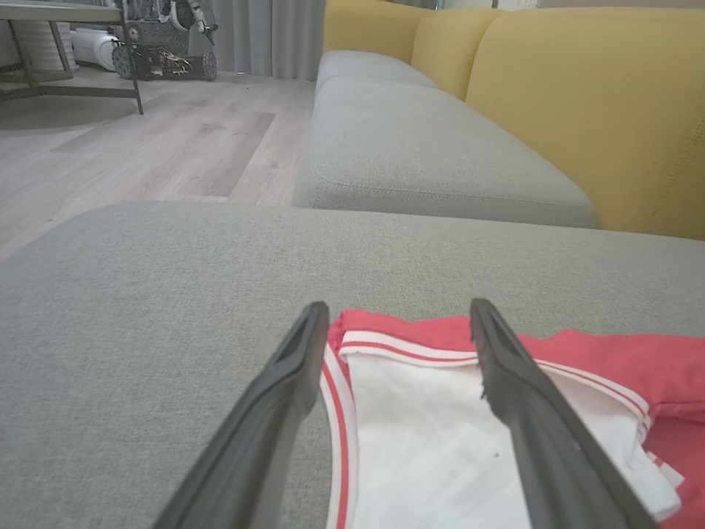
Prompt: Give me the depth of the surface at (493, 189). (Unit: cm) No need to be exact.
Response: 61 cm

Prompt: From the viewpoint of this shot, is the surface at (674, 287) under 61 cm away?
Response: Yep

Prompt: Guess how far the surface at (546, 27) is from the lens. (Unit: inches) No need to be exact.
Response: 37 in

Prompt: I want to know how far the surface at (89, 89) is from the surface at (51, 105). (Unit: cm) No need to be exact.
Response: 20 cm

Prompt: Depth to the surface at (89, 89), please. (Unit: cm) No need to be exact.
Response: 200 cm

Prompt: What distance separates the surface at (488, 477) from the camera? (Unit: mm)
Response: 145 mm

